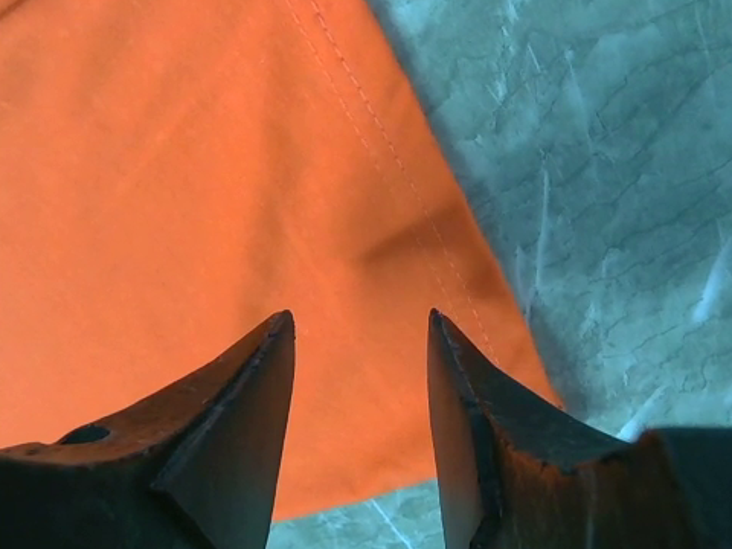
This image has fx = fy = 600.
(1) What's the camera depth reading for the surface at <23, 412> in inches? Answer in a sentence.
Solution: The camera is 9.3 inches from the surface at <23, 412>.
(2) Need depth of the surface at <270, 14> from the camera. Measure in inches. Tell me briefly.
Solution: Around 5.6 inches.
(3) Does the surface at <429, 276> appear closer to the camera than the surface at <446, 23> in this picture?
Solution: No
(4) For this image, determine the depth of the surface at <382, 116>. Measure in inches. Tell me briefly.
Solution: Close to 5.9 inches.
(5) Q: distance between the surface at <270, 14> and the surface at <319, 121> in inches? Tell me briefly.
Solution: 1.1 inches
